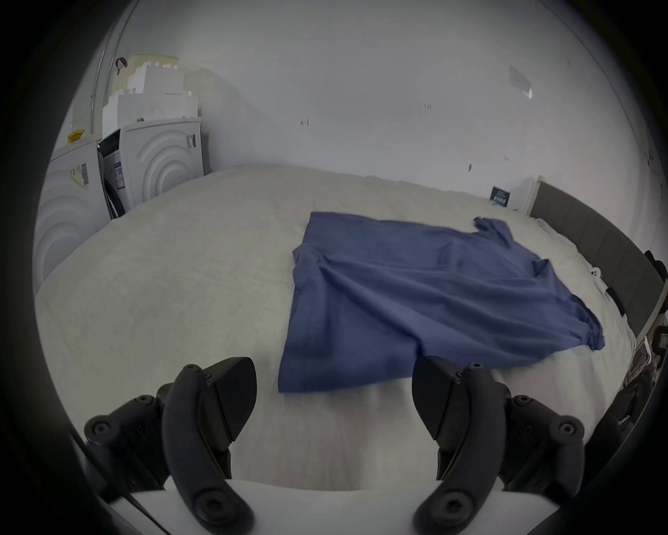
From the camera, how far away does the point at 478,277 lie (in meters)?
0.262

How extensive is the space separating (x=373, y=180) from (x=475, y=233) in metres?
0.519

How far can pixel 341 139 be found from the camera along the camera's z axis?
0.913 m

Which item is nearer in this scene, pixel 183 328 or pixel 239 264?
pixel 183 328

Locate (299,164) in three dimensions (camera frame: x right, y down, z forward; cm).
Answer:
(-19.7, -58.1, 100.7)

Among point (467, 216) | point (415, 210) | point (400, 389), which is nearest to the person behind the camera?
point (400, 389)

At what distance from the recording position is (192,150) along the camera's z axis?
0.761 metres

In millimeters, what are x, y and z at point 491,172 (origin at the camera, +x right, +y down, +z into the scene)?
(991, -603, 896)

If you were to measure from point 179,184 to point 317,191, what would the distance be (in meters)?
0.785

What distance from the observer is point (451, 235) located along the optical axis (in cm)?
36.8

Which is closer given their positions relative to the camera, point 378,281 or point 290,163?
point 378,281

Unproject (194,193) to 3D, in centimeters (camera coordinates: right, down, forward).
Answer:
(-44.1, -23.4, 49.3)

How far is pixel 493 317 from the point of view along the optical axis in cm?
18.7

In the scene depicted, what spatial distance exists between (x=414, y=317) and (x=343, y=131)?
1.042 metres

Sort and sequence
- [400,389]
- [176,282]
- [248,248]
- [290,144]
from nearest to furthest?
[400,389]
[176,282]
[248,248]
[290,144]

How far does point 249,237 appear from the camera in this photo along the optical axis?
11.98 inches

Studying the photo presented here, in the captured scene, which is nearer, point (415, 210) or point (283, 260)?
point (283, 260)

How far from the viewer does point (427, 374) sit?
3.32 inches

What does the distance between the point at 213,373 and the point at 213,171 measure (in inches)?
54.48

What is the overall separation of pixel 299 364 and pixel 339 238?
214 mm

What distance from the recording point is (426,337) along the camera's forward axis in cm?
16.6

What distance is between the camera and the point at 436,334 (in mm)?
169

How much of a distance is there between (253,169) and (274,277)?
31.69 inches
